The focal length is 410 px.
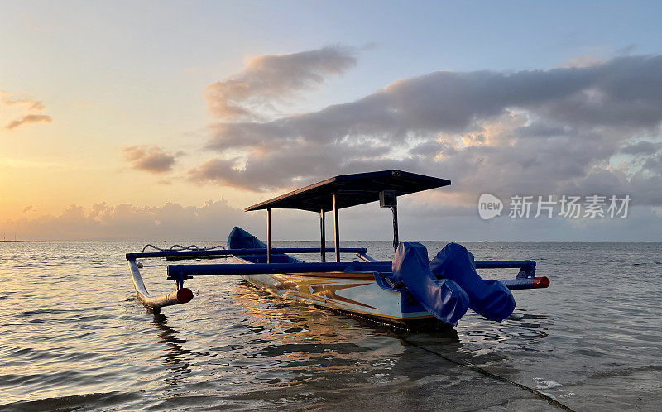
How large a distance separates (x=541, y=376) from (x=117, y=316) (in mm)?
10469

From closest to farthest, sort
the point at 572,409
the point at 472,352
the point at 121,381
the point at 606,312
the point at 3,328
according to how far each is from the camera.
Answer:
1. the point at 572,409
2. the point at 121,381
3. the point at 472,352
4. the point at 3,328
5. the point at 606,312

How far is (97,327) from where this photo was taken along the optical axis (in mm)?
9875

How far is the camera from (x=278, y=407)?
454 centimetres

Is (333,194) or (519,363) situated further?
(333,194)

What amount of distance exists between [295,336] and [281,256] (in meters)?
10.7

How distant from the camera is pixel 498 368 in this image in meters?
5.98

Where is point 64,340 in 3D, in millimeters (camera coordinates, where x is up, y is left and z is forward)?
(-2798, 5552, 8570)

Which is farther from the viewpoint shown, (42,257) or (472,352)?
(42,257)

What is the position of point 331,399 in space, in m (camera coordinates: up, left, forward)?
(-2.23, 0.00, 4.75)

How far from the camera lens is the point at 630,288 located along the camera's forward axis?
19.0 meters

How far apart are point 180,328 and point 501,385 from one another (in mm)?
7106

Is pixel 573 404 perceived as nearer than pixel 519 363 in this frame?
Yes

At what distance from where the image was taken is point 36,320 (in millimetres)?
10875

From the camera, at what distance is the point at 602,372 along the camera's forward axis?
5.82m

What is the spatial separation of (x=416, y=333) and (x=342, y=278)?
2165 mm

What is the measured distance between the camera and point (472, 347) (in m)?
7.28

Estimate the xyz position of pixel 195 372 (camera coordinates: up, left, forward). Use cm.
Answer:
(-244, 198, 604)

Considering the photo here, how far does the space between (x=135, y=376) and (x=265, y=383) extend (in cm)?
200

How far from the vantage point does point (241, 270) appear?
28.9 feet

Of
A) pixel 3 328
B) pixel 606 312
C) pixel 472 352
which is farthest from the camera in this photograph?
pixel 606 312

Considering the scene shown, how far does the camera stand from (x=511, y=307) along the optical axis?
703 centimetres

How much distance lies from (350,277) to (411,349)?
2511 mm
